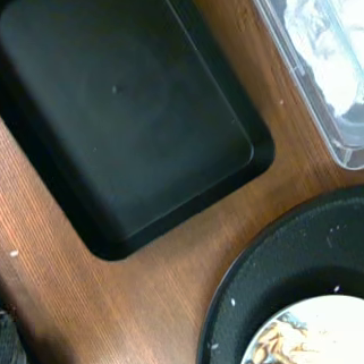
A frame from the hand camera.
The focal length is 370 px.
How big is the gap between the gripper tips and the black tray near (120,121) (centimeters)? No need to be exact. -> 28cm.
